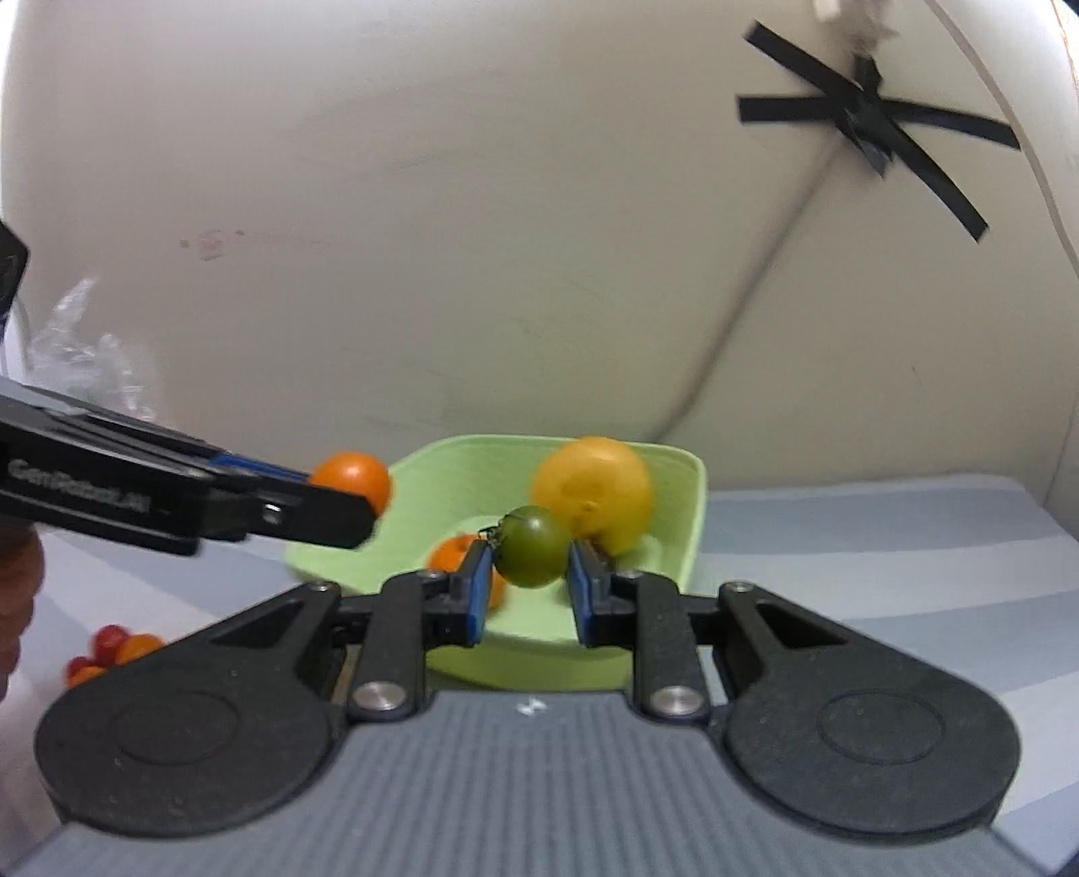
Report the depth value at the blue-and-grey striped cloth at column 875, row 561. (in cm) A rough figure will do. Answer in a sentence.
The distance from the camera to the blue-and-grey striped cloth at column 875, row 561 is 21 centimeters.
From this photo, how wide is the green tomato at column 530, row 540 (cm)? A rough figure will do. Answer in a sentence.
The span of the green tomato at column 530, row 540 from edge to edge is 2 centimeters.
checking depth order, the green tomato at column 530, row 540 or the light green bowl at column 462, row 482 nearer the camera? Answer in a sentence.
Comparing how far the green tomato at column 530, row 540 and the light green bowl at column 462, row 482 are from the camera, the nearer is the green tomato.
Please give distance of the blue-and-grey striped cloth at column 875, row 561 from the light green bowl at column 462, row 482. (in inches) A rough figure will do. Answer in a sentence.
The distance of the blue-and-grey striped cloth at column 875, row 561 from the light green bowl at column 462, row 482 is about 10 inches.
